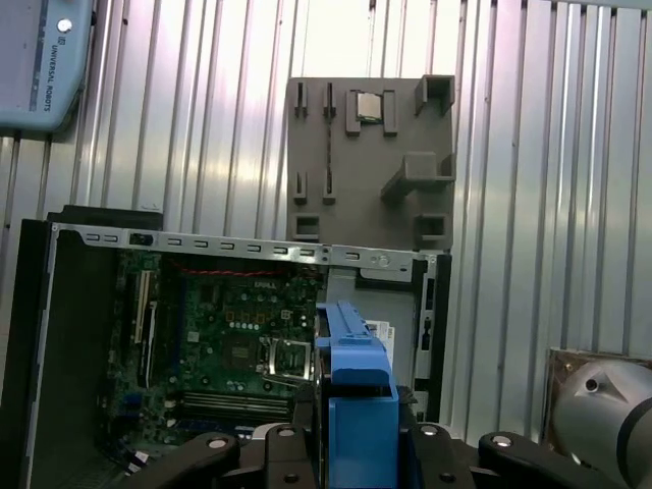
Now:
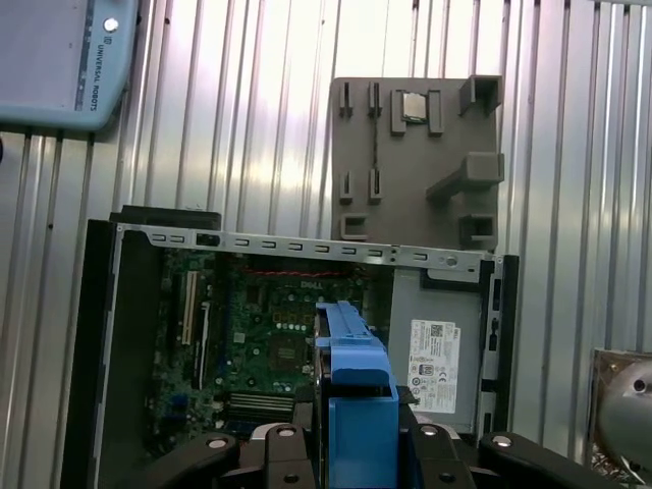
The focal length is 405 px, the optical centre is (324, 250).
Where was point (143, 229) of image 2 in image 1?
[77, 229]
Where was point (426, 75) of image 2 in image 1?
[382, 75]
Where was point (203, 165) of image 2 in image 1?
[160, 164]
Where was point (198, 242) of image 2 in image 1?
[131, 242]
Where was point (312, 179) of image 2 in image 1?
[268, 178]
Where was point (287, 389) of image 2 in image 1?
[240, 388]
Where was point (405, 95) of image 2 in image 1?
[360, 95]
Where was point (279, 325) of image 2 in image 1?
[232, 324]
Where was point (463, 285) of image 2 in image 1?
[395, 285]
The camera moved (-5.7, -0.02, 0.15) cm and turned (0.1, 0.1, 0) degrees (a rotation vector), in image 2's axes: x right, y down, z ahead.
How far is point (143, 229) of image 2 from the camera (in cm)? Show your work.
Match in image 1: (77, 229)
Lens distortion: small
Corrected for the turn = (77, 229) rotated by (-0.1, -0.1, 0) degrees = (76, 230)
Shift in x = 76 - 143 = -67 px
Pixels from centre = 76 - 324 = -248 px
Depth = (focal length · move right - pixels from centre · move ahead) / shift = (405 · (-5.7) - (-248) · 0.15) / (-67) = (-2308.5 - (-37.2)) / (-67) = -2271.3 / (-67) = 33.9 cm
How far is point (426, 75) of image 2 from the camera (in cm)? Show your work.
Match in image 1: (382, 75)
Lens distortion: small
Corrected for the turn = (382, 75) rotated by (-0.1, -0.1, 0) degrees = (381, 76)
Shift in x = 381 - 426 = -45 px
Pixels from centre = 381 - 324 = 57 px
Depth = (focal length · move right - pixels from centre · move ahead) / shift = (405 · (-5.7) - 57 · 0.15) / (-45) = (-2308.5 - 8.55) / (-45) = -2317.05 / (-45) = 51.5 cm
